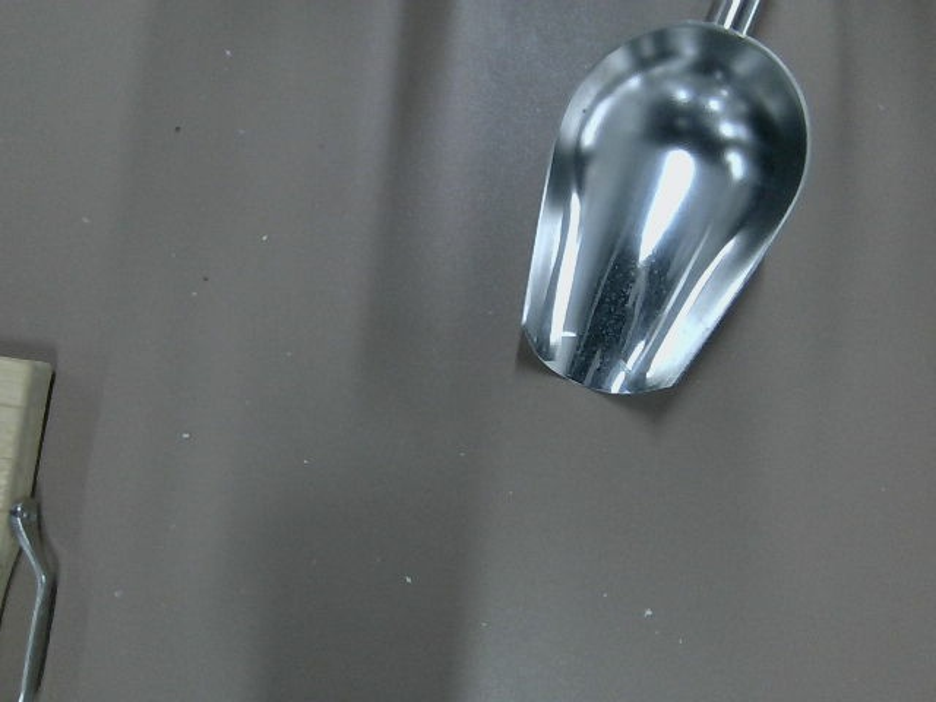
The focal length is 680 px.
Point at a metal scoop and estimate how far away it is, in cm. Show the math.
Location: (674, 179)
Edge pixels: (552, 164), (783, 221)
Span in the image = sqrt((783 - 552)^2 + (221 - 164)^2) = 238 px
Physical span: about 9.5 cm
Distance from the camera = focal length * physical span / span in the image = 680 * 9.5 / 238 = 27.1 cm
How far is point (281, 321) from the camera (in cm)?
30.9
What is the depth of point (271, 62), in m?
0.321
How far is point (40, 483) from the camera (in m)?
0.307
